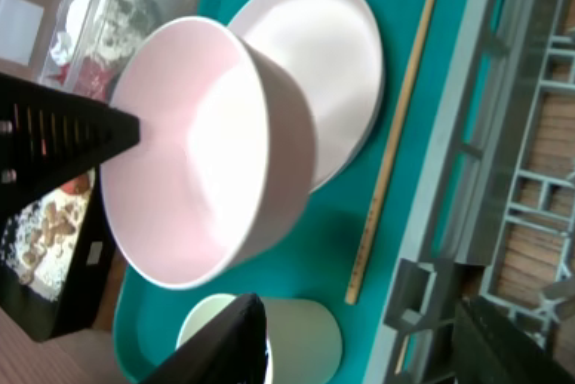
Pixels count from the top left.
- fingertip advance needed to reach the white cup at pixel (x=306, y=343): 13.7 centimetres
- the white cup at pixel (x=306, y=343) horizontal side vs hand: left
